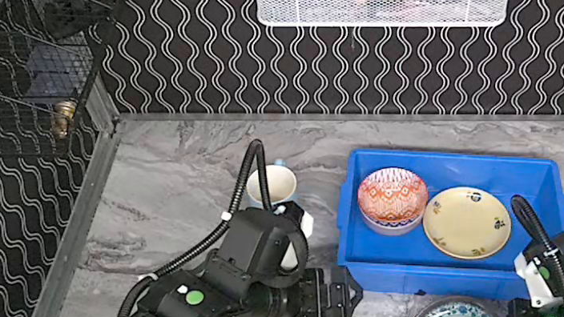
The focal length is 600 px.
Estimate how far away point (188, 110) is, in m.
1.259
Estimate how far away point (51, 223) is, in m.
1.064
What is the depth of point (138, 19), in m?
1.094
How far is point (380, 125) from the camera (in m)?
1.217
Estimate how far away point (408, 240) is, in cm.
100.3
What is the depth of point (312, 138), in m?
1.197
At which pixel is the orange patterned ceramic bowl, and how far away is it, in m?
(388, 196), 1.046 m
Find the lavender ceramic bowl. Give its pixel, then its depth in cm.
(382, 228), 97.8 cm
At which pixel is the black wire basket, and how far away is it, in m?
(29, 66), 0.924 m
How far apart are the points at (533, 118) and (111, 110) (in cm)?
87.9
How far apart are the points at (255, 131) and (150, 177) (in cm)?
22.2
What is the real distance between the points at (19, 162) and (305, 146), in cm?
49.2
